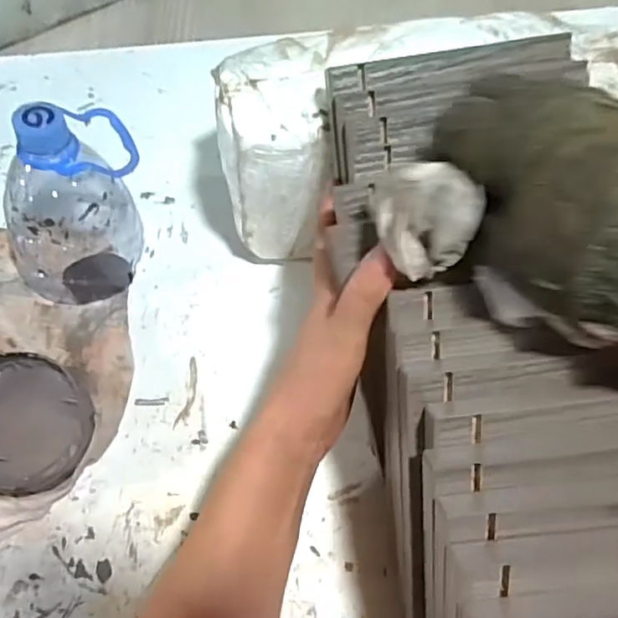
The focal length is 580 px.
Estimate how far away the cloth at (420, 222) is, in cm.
26.0
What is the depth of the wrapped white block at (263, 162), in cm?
41.8
